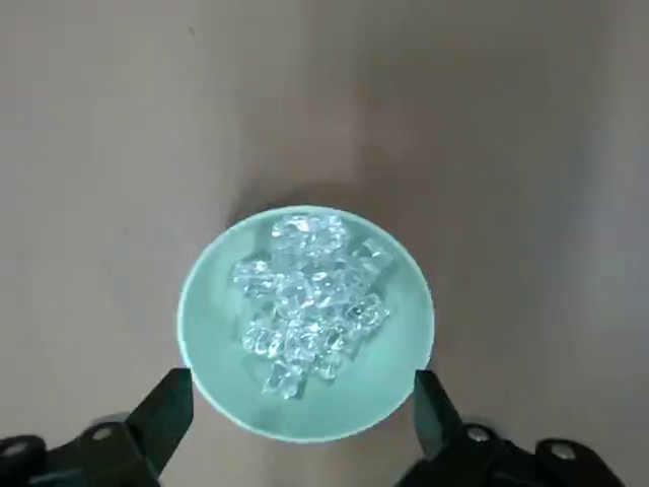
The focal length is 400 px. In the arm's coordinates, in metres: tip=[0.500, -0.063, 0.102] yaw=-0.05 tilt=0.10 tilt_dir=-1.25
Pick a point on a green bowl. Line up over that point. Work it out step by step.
Green bowl: at (254, 401)
Where the gripper would land: (309, 302)
Error right in the picture: about -0.034 m
Error up in the picture: about -0.057 m
Picture right, in the arm's axes = (cos(yaw), sin(yaw)) = (cos(-0.05), sin(-0.05)) = (0.999, -0.050)
Picture up, in the arm's axes = (-sin(yaw), cos(yaw)) = (0.050, 0.999)
Move = error right * picture right + error up * picture up = -0.034 * (0.999, -0.050) + (-0.057) * (0.050, 0.999) = (-0.037, -0.055) m
Goal = tip + move = (0.500, -0.063) + (-0.037, -0.055) = (0.463, -0.118) m
Distance to move = sqrt((-0.037)^2 + (-0.055)^2) = 0.066 m
Lined up already (within 0.02 m)? 0.066 >= 0.02, so no
